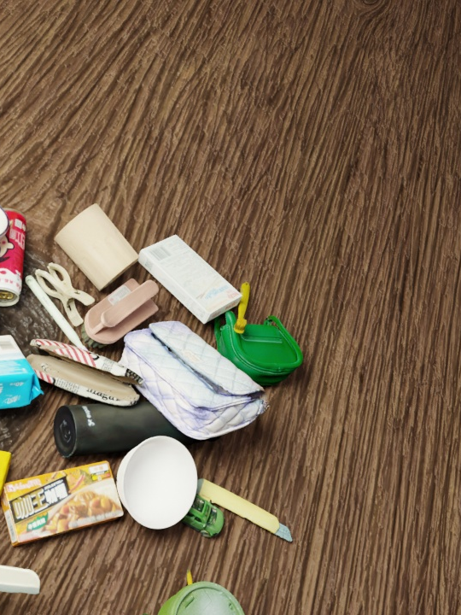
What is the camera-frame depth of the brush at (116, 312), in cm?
113.1
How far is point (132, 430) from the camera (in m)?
1.054
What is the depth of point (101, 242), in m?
1.145
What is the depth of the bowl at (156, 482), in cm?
104.1
